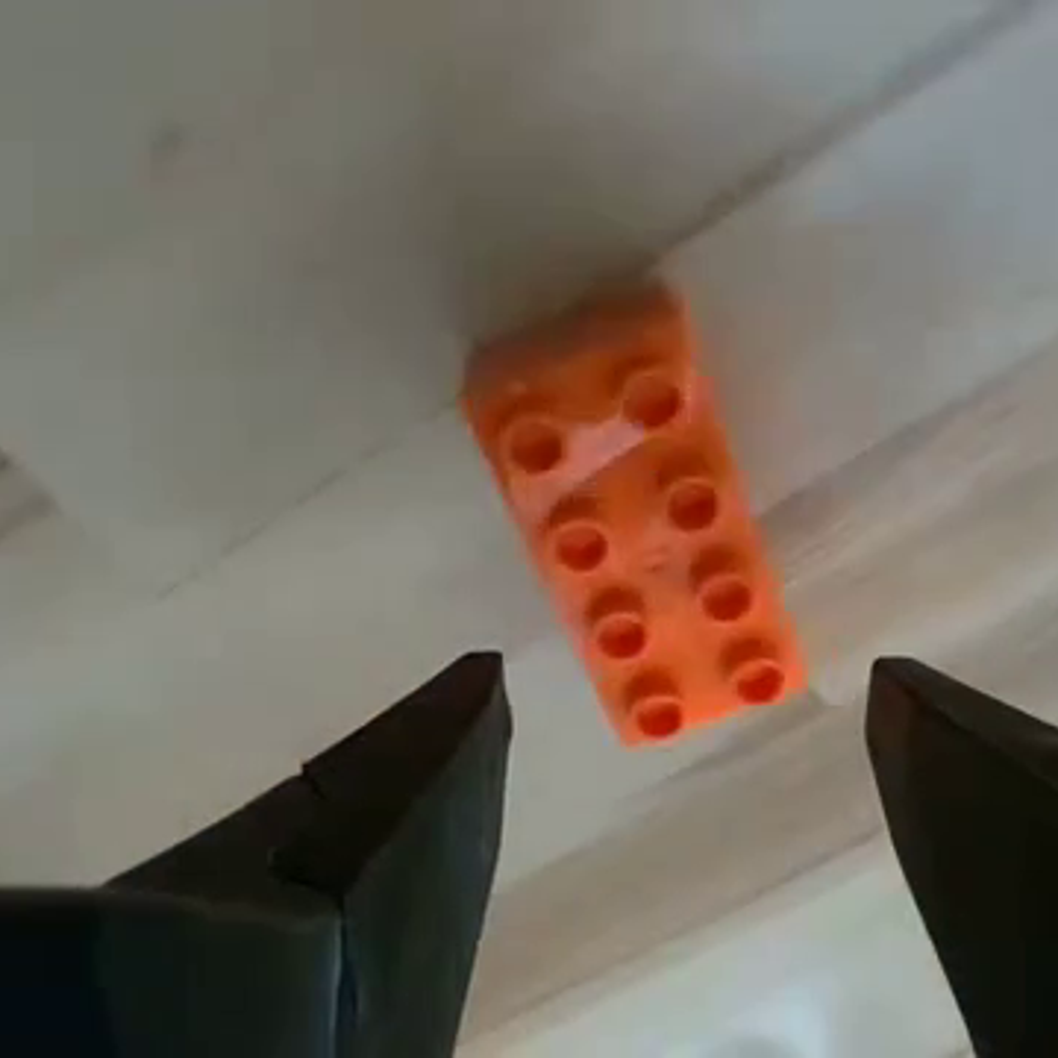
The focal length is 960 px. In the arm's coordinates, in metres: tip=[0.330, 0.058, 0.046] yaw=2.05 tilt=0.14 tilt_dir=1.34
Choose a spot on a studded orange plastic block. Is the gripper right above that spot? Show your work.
Studded orange plastic block: pixel (586, 401)
Spot straight below the gripper: (662, 570)
Offset right in the picture ≈ -0.011 m
Offset up in the picture ≈ 0.026 m
Picture right, in the arm's axes = (cos(yaw), sin(yaw)) = (cos(2.05), sin(2.05)) = (-0.461, 0.887)
Picture up, in the arm's axes = (-sin(yaw), cos(yaw)) = (-0.887, -0.461)
Move = offset right × picture right + offset up × picture up = -0.011 × (-0.461, 0.887) + 0.026 × (-0.887, -0.461) = (-0.018, -0.022) m
New position = tip + move = (0.330, 0.058) + (-0.018, -0.022) = (0.312, 0.036) m
Length of the move = √((-0.018)² + (-0.022)²) = 0.028 m
Lined up (within 0.02 m)? 0.028 ≥ 0.02, so no
